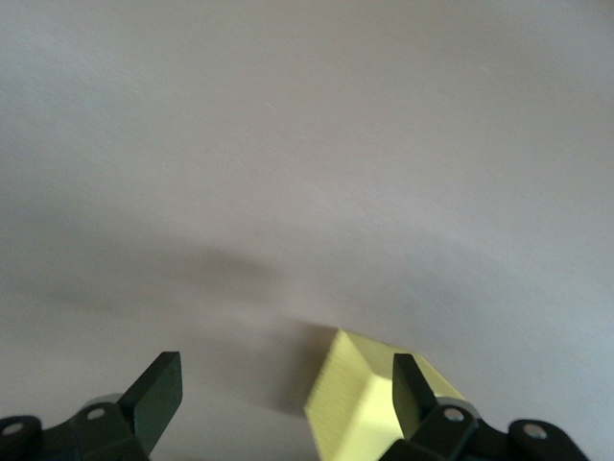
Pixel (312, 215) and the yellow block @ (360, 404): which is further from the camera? Pixel (312, 215).
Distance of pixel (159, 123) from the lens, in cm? 20.1 cm.
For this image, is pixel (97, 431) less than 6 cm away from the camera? No.
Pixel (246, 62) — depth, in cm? 20.5 cm.
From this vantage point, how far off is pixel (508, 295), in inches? 10.4 in.
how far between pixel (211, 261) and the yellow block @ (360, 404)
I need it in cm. 11.3 cm.
